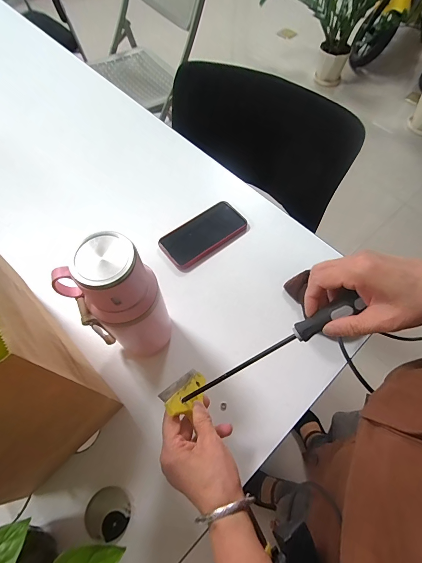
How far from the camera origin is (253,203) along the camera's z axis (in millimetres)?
585

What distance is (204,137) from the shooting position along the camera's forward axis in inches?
30.36

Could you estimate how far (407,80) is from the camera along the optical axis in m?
2.075

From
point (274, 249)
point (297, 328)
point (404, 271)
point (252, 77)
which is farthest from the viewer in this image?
point (252, 77)

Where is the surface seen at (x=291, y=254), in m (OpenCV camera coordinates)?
(0.144, -0.048, 0.537)

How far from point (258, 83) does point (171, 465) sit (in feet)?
2.415

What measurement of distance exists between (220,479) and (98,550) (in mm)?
111

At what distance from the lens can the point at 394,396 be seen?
24.0 centimetres

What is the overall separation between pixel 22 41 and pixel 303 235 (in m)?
1.029

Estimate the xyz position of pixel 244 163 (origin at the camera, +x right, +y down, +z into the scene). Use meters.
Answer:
(0.087, -0.306, 0.785)

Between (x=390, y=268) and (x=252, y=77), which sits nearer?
(x=390, y=268)

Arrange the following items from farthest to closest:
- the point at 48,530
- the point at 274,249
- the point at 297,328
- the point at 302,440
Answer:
the point at 302,440 → the point at 274,249 → the point at 48,530 → the point at 297,328

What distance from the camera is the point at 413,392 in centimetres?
22.9

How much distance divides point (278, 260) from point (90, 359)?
346 millimetres

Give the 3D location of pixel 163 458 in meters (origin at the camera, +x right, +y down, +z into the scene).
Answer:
(-0.047, 0.177, 0.302)

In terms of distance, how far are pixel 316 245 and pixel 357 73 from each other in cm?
200.3

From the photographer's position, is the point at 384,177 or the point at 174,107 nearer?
the point at 174,107

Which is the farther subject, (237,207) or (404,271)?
(237,207)

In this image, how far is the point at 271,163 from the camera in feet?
2.454

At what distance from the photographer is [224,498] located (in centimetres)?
27.7

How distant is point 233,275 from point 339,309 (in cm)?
25.2

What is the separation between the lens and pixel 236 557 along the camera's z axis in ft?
0.833

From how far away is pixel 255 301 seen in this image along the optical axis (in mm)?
509
